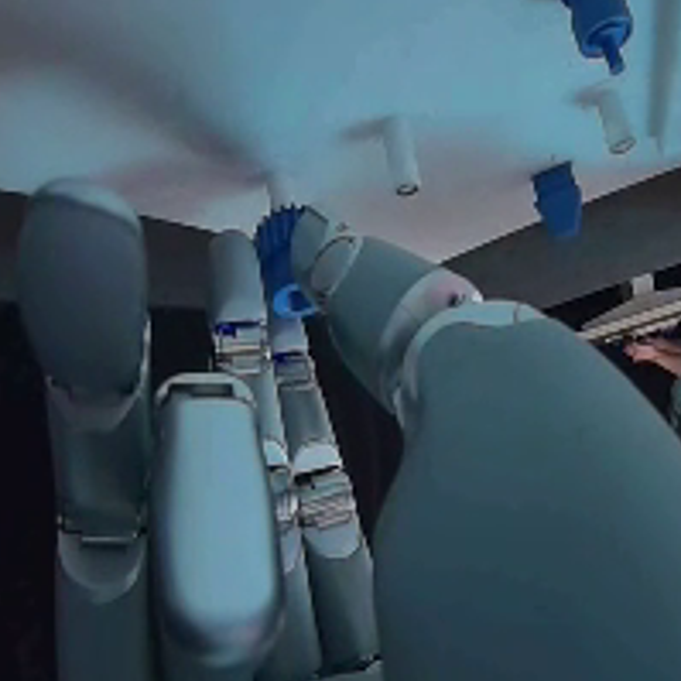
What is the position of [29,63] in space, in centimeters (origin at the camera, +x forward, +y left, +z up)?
(7.6, 6.2, 4.5)

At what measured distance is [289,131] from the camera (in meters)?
0.126

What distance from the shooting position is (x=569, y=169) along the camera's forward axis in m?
0.179

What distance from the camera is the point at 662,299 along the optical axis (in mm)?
1221

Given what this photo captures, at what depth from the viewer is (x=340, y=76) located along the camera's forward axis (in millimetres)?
110

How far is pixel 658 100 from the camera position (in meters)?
0.132

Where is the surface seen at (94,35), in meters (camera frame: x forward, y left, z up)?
(0.077, 0.048, 0.048)

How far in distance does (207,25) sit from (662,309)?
1.506 m

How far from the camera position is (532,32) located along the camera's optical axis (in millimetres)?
104

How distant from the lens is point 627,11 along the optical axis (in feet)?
0.266

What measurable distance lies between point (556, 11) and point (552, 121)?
55 mm

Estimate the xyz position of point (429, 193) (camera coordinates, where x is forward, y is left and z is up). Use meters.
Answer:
(0.187, -0.036, 0.049)

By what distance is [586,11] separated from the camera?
8.3 centimetres

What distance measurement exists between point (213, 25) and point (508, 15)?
0.221 ft

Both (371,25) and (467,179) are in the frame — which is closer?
(371,25)

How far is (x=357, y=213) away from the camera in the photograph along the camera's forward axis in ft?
0.621

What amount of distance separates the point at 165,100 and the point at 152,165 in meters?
0.024

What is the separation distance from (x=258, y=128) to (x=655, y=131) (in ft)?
0.510

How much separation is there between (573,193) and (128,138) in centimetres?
16.6

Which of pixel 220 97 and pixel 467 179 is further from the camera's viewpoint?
pixel 467 179
